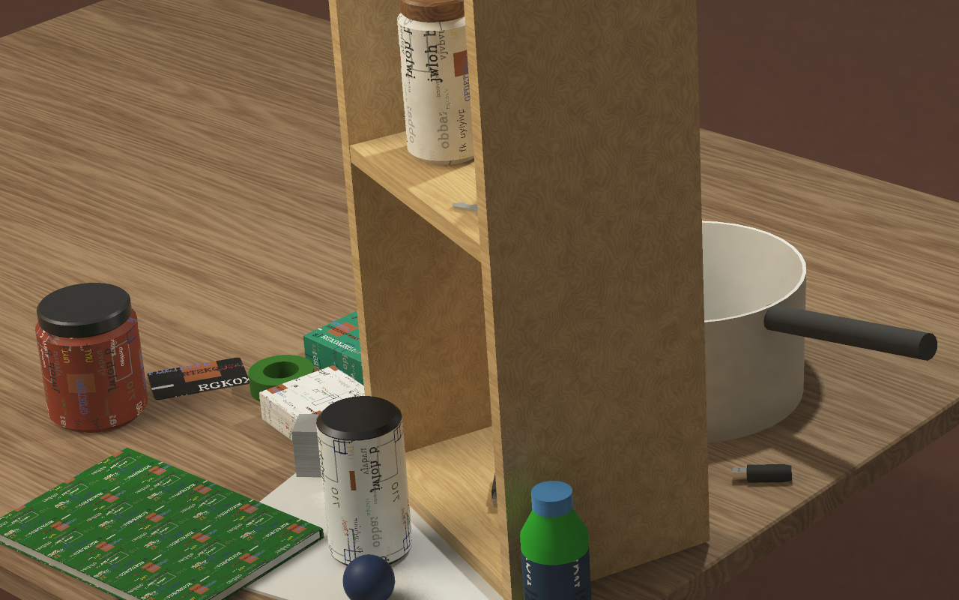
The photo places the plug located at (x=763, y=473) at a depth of 2.1 m.
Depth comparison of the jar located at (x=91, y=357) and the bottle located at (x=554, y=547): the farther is the jar.
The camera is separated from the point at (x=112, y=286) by 2.3 m.
